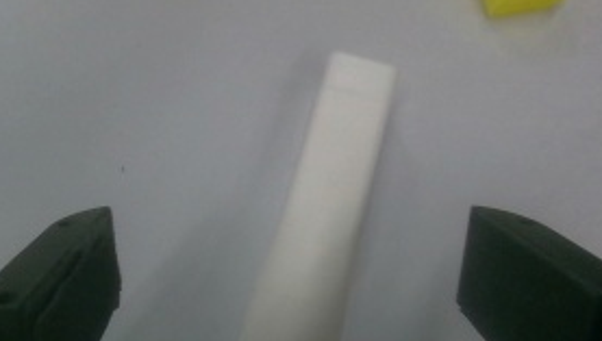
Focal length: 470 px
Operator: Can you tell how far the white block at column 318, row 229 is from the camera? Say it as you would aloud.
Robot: Five inches.
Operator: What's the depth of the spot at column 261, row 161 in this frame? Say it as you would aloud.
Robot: Six inches.
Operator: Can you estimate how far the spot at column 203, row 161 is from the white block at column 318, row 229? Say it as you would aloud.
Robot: Two inches.
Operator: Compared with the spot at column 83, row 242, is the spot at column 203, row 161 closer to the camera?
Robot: Nope.
